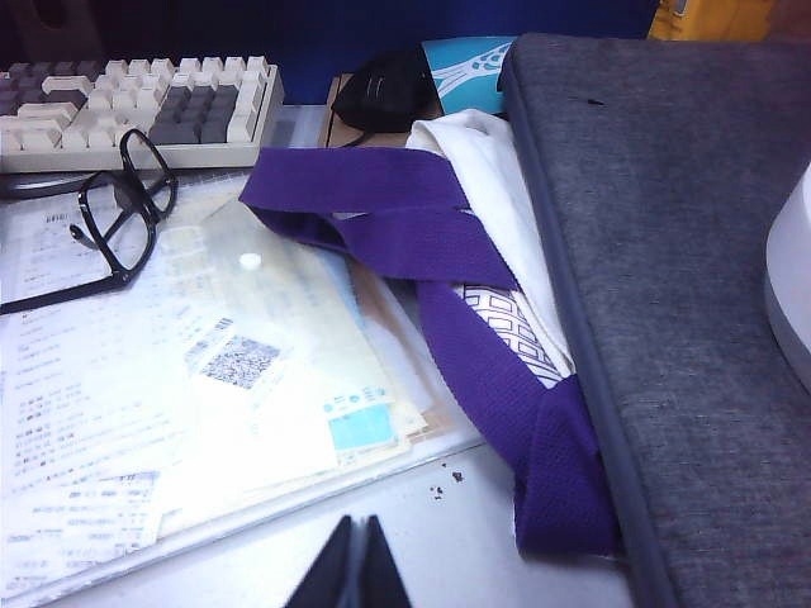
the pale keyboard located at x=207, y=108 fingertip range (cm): 43.8
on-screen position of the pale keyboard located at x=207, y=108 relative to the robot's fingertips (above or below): above
